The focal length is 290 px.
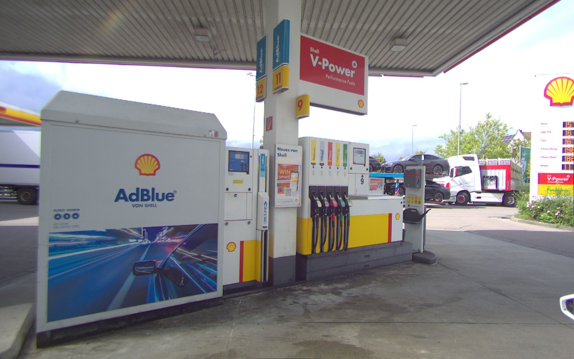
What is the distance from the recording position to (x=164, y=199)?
3.26m

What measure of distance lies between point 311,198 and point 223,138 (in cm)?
162

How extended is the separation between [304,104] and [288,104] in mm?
306

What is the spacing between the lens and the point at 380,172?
20.4m

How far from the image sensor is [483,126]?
56036 millimetres

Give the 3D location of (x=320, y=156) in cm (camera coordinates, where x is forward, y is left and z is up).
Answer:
(458, -49, 38)

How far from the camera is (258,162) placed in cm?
405

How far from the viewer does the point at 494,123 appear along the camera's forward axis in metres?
57.7

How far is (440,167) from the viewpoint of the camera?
2078 centimetres

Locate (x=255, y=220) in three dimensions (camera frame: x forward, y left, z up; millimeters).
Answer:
(3938, 451, -500)

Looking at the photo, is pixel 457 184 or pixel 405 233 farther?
pixel 457 184

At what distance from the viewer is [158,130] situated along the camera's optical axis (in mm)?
3180

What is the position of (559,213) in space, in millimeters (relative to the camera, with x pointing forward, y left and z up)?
(12012, -11028, -1247)

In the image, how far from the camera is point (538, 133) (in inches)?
585

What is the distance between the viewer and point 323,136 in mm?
4534

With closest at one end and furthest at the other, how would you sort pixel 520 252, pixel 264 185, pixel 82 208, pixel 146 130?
pixel 82 208 → pixel 146 130 → pixel 264 185 → pixel 520 252

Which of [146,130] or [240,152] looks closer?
[146,130]

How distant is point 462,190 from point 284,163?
23348mm

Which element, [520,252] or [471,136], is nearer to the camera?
[520,252]

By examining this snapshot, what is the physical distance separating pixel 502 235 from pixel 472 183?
1598cm

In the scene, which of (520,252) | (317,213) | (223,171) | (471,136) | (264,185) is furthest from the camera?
(471,136)

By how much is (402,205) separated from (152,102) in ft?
16.9

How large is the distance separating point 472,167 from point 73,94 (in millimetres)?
26123
